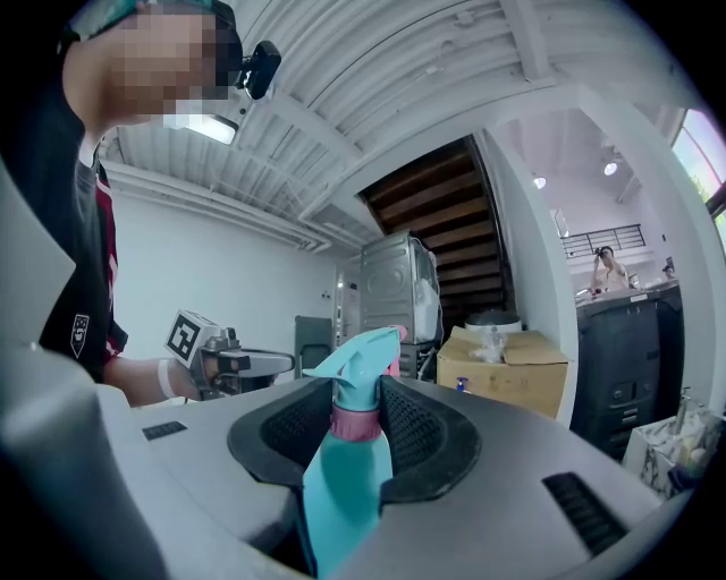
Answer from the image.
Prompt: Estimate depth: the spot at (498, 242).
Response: Roughly 1.59 metres

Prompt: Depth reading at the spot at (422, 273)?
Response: Roughly 1.28 metres

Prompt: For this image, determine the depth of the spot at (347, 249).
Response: Roughly 3.30 metres

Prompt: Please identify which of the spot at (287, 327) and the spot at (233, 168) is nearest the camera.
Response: The spot at (233, 168)

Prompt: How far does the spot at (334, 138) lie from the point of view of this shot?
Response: Roughly 1.17 metres

